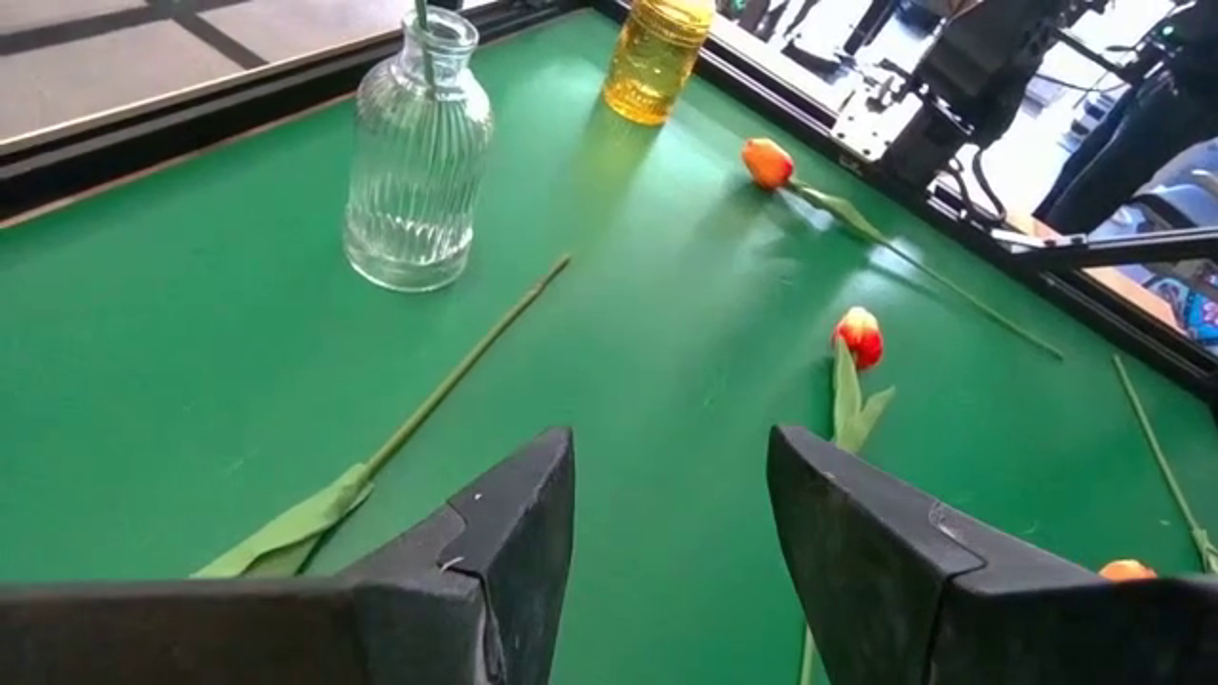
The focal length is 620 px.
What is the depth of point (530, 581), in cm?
7.2
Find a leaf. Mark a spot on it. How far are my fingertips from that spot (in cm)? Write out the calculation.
Where the fingertips would meet: pixel (672, 456), depth: about 11.0 cm
Leaf: pixel (273, 552), depth: about 22.6 cm
Ahead = object depth - fingertip depth = 22.6 - 11.0 = 11.6 cm
Right of the fingertips: about -13.6 cm
Down from the fingertips: about 5.6 cm
Straight-line distance = sqrt(ahead^2 + right^2 + down^2) = sqrt(11.6^2 + (-13.6)^2 + 5.6^2) = 18.7 cm
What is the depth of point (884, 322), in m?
0.464
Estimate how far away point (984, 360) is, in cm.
48.6
